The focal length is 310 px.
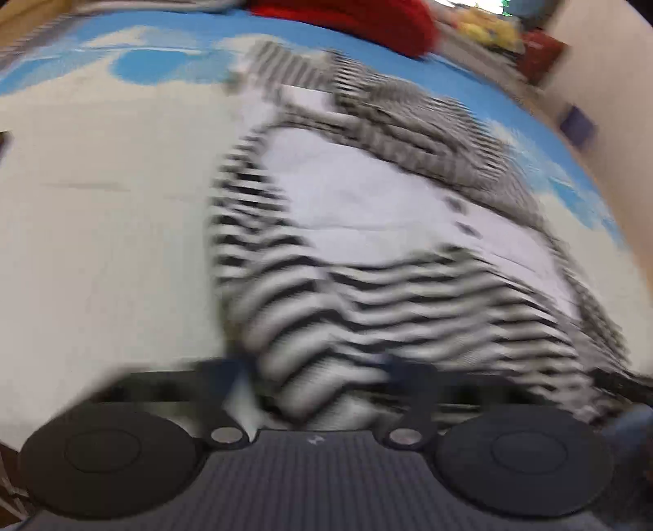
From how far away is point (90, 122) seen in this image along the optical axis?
22.4 centimetres

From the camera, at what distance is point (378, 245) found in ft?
0.748

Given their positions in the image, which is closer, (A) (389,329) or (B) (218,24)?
(A) (389,329)

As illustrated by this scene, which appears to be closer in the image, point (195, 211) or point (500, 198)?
point (195, 211)

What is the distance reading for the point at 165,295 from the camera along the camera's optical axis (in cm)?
16.8

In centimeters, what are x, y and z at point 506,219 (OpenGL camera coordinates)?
(24.8, 7.0, -34.2)

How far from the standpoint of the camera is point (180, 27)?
432 mm

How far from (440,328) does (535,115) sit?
157.8 centimetres

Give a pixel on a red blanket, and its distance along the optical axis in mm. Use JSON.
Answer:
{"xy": [350, 20], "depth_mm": 632}

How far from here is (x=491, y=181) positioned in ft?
1.139

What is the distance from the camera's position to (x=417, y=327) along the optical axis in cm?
20.0

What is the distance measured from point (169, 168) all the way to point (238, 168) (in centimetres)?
6.2

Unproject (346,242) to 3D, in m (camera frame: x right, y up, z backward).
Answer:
(0.020, 0.022, -0.216)

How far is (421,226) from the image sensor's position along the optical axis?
0.262 m

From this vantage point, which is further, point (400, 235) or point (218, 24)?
point (218, 24)

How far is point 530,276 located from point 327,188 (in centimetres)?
25.9

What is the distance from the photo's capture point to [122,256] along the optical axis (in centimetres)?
17.1

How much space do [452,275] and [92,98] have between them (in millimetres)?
435
